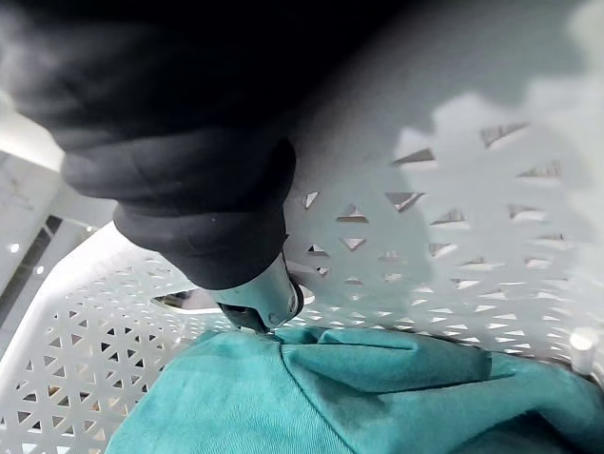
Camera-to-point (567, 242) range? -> roughly 2.9 inches
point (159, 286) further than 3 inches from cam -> yes
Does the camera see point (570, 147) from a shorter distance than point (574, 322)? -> yes
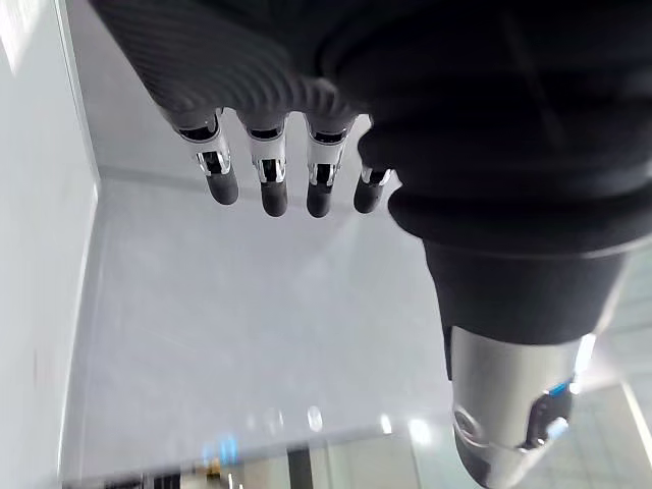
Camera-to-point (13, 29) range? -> roughly 9.3 inches
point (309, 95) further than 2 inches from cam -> yes
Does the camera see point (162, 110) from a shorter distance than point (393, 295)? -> yes
